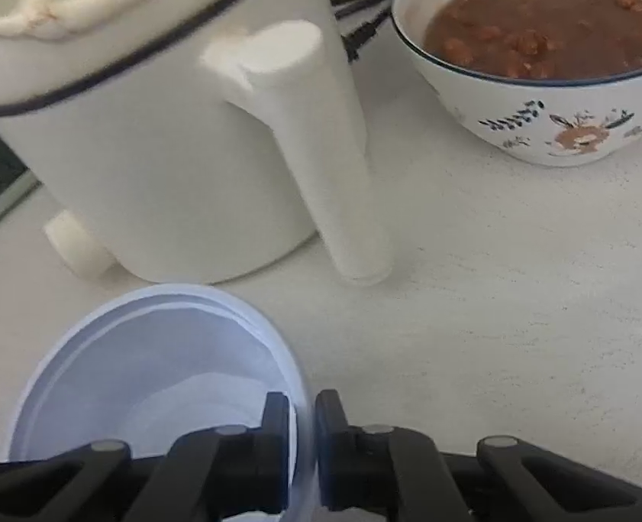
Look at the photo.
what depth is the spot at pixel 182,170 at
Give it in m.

0.215 meters.

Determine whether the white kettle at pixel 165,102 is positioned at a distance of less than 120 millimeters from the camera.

No.

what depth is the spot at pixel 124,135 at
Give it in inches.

7.7 inches.

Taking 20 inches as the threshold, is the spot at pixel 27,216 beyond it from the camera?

No.

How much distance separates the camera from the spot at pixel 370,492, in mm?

93 millimeters.

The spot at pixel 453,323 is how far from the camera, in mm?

230 millimeters.

